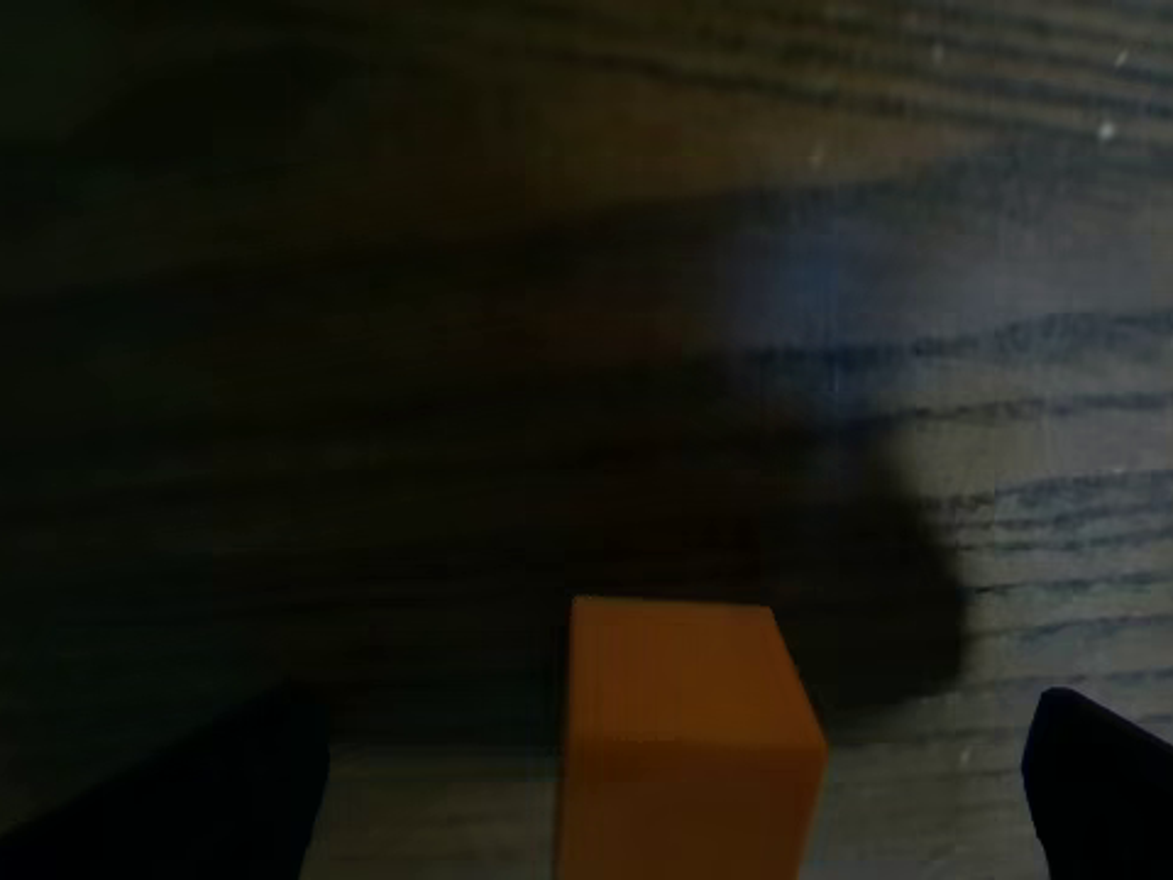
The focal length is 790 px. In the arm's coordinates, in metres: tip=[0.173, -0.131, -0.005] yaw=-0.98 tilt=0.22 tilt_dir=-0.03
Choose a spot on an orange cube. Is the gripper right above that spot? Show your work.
Orange cube: at (687, 734)
Spot straight below the gripper: (668, 734)
Gap right in the picture: about 0.000 m
Gap up in the picture: about 0.012 m
Picture right, in the arm's axes = (cos(yaw), sin(yaw)) = (cos(-0.98), sin(-0.98)) = (0.557, -0.830)
Picture up, in the arm's axes = (-sin(yaw), cos(yaw)) = (0.830, 0.557)
Move = gap right * picture right + gap up * picture up = 0.000 * (0.557, -0.830) + 0.012 * (0.830, 0.557) = (0.010, 0.007) m
Goal = tip + move = (0.173, -0.131) + (0.010, 0.007) = (0.183, -0.124) m
Distance to move = sqrt(0.010^2 + 0.007^2) = 0.012 m
Lined up (within 0.02 m)? 0.012 < 0.02, so yes
